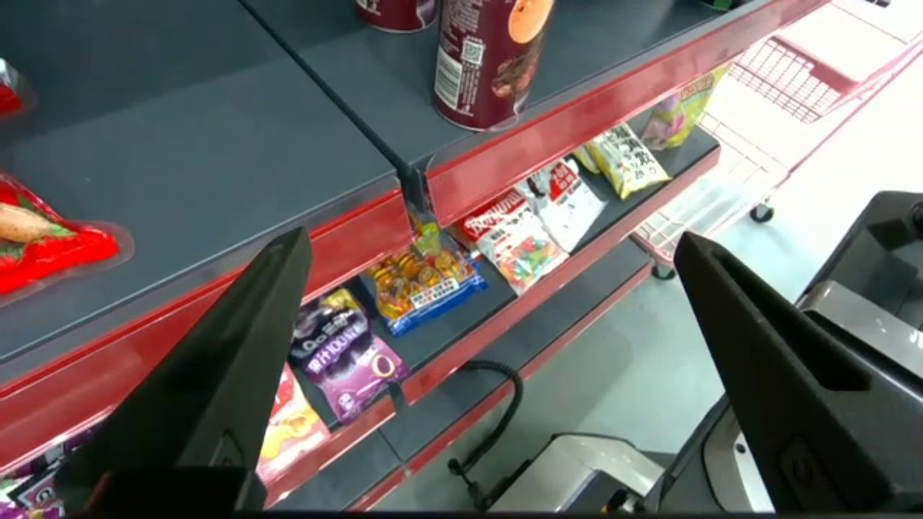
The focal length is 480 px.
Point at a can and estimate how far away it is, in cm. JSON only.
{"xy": [492, 29], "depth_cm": 26.8}
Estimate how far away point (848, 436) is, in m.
0.07
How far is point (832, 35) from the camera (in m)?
0.94
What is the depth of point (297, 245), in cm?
11.7
